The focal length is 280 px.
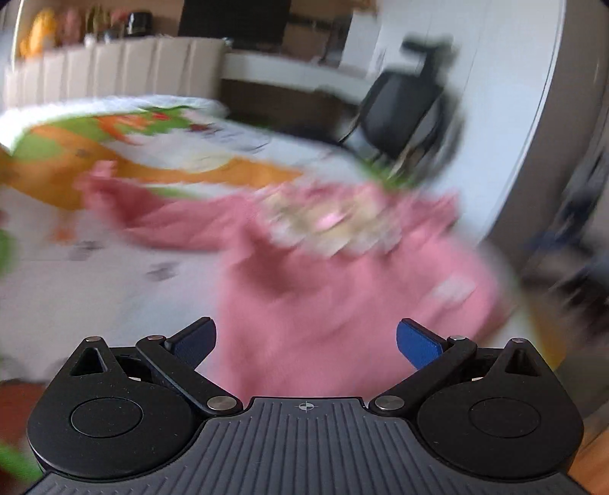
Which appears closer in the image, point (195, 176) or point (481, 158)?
point (195, 176)

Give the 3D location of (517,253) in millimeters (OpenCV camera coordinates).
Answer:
(950, 8, 1023)

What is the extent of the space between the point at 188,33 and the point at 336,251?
6.149 feet

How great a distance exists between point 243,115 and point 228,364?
1919mm

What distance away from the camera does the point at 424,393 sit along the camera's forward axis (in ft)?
0.206

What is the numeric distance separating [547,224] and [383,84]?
104.2cm

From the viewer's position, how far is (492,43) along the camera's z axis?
2.240 ft

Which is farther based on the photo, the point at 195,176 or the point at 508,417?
the point at 195,176

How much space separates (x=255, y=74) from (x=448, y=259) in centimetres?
148.0

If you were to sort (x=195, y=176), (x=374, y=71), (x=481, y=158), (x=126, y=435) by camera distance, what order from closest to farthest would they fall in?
(x=126, y=435), (x=195, y=176), (x=481, y=158), (x=374, y=71)

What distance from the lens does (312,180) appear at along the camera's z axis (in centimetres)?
58.7

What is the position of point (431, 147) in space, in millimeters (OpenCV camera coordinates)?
(483, -396, 969)

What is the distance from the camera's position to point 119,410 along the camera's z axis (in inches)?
1.93

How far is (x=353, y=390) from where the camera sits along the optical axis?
228 mm

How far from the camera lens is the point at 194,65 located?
3.909 feet

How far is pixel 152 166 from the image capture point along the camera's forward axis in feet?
1.606

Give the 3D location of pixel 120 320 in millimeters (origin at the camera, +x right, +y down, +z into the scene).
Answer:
(-170, 63, 219)

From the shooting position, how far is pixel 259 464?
0.136ft

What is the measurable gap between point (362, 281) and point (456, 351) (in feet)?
0.850

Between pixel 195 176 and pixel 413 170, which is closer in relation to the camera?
pixel 195 176

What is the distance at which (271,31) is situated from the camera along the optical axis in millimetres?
1500

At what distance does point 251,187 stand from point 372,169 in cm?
39.4

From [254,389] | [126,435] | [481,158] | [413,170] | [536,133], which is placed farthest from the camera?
[413,170]
